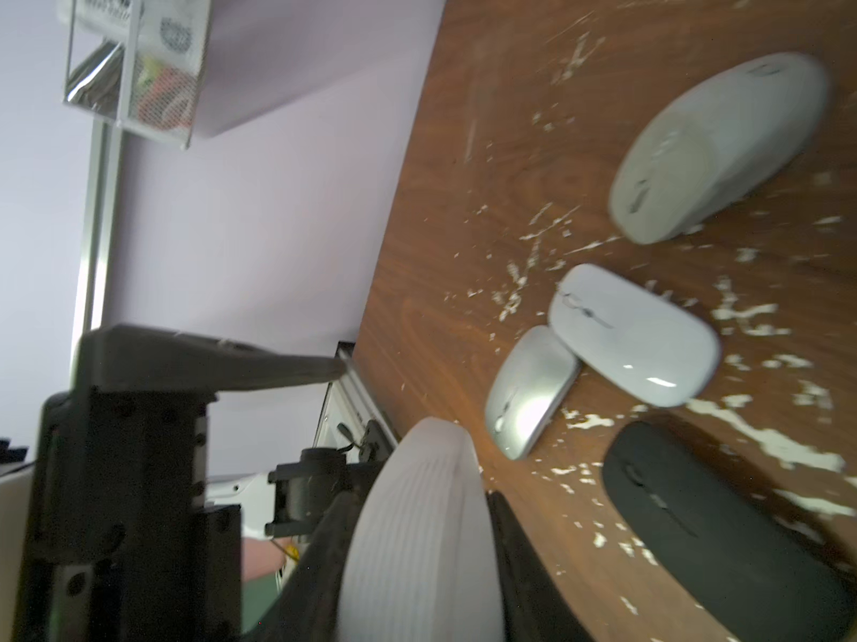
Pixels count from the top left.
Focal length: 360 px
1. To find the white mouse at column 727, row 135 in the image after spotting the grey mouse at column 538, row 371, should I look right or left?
right
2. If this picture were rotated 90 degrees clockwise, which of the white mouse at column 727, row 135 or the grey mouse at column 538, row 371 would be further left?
the grey mouse
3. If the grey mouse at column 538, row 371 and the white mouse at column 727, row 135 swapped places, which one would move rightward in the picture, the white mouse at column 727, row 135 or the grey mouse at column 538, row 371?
the grey mouse
